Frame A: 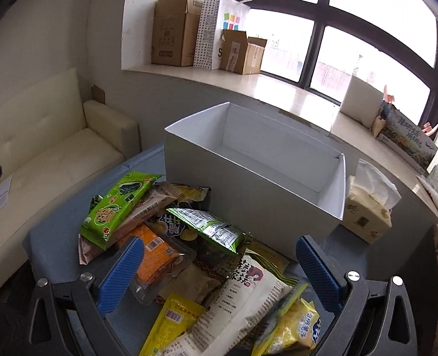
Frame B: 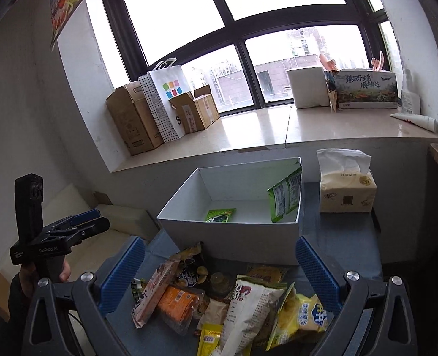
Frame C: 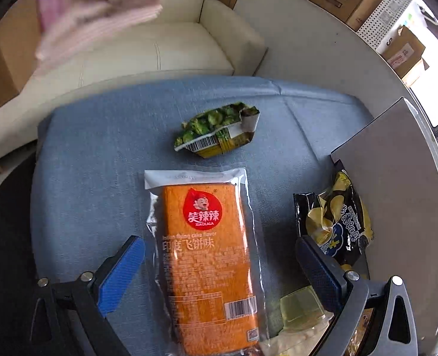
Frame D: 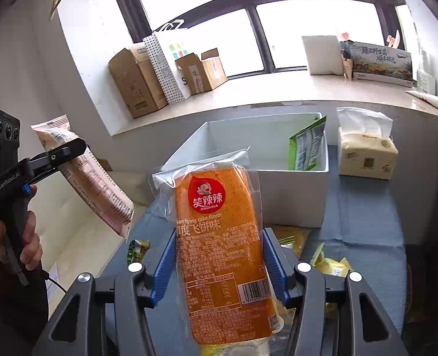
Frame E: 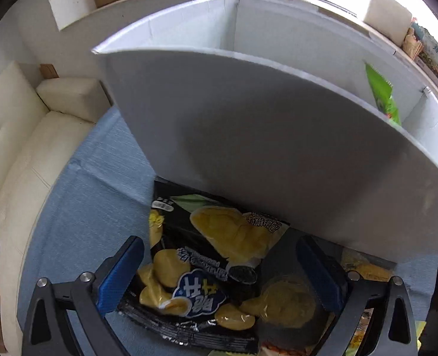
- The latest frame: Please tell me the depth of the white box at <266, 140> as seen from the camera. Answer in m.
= 0.063
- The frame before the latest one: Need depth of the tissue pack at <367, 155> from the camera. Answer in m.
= 0.271
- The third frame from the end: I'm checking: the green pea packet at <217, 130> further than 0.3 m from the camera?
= no
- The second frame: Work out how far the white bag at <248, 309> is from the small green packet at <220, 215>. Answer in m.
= 0.301
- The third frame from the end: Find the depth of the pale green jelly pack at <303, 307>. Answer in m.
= 0.103
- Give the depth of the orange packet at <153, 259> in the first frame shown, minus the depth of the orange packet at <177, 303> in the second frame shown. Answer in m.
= -0.064
